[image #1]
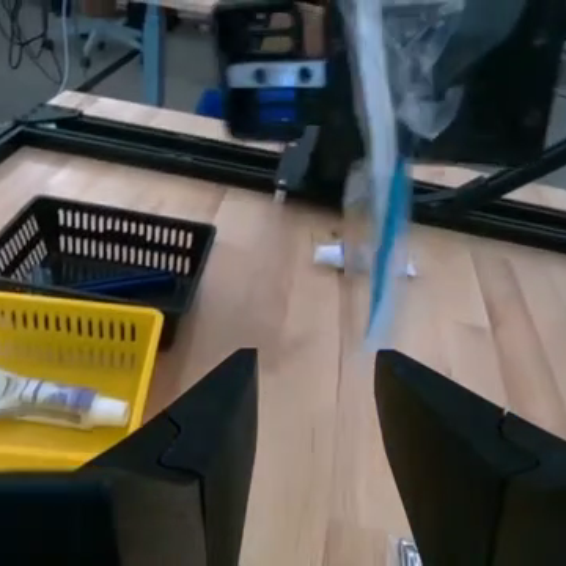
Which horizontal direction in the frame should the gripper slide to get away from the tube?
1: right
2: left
1
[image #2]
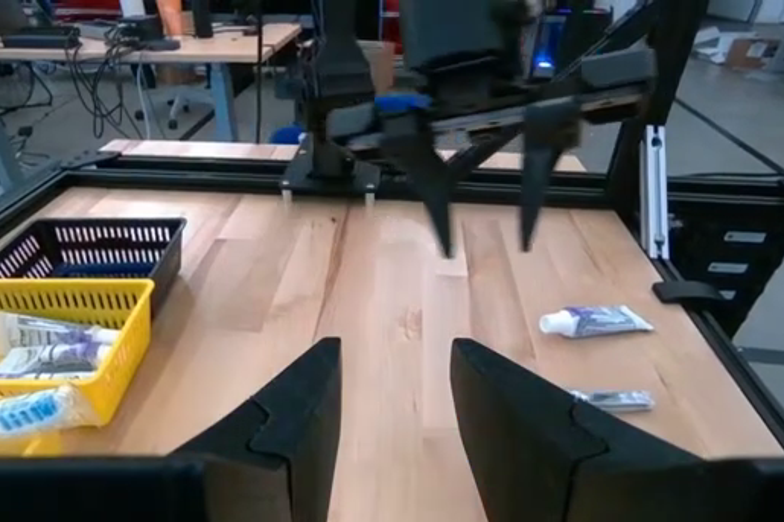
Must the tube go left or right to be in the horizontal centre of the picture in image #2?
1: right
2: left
1
